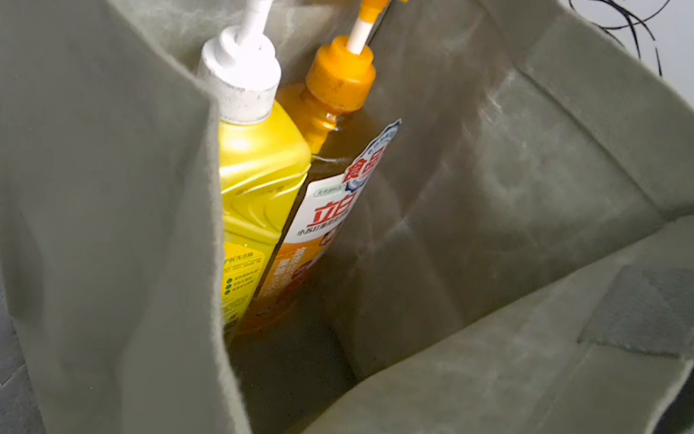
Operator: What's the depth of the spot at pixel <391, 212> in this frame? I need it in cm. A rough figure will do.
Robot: Approximately 32 centimeters.
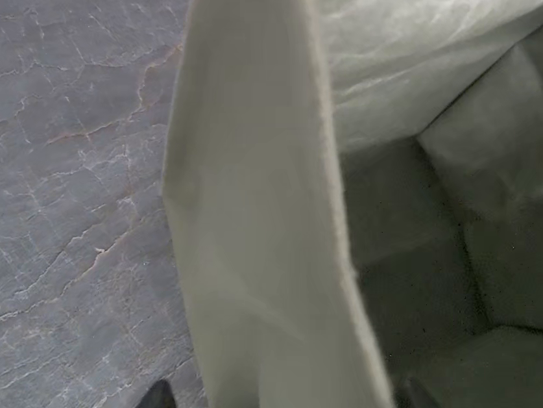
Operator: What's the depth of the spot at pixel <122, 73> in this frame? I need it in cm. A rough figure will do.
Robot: Approximately 37 centimeters.
